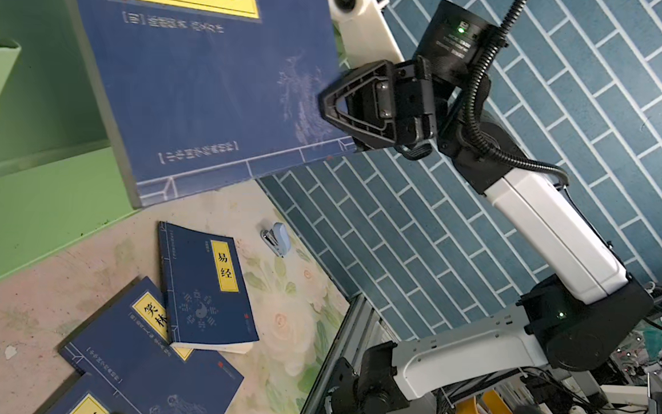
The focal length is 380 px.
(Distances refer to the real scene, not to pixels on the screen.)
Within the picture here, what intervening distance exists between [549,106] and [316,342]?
0.576m

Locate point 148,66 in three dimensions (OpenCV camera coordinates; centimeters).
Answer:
(-8.5, -6.0, 17.5)

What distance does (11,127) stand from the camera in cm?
18.7

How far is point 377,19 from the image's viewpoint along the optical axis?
1.027ft

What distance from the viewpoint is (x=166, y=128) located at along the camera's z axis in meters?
0.178

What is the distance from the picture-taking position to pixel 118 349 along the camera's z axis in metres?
0.430

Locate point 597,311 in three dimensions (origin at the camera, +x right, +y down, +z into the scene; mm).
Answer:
(279, 102, 414)

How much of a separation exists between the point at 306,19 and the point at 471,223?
634 mm

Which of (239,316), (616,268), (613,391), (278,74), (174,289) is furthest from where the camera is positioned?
(613,391)

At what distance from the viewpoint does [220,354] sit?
1.779ft

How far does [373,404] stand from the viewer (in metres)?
0.561

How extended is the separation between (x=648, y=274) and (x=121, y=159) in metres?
0.897

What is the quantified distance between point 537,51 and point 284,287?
1.960 ft

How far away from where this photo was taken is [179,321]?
0.495 m

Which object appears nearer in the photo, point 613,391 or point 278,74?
point 278,74

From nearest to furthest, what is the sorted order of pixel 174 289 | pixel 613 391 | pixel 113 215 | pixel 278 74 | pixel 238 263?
1. pixel 278 74
2. pixel 113 215
3. pixel 174 289
4. pixel 238 263
5. pixel 613 391

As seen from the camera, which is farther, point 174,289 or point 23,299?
point 174,289

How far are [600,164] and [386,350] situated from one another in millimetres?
493

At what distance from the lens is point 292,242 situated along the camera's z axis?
824 mm

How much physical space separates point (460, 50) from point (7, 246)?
15.96 inches

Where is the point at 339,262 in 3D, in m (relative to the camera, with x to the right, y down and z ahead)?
(0.019, 0.127, 0.924)

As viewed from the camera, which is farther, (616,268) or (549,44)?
(549,44)

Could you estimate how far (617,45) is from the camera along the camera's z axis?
2.094 ft
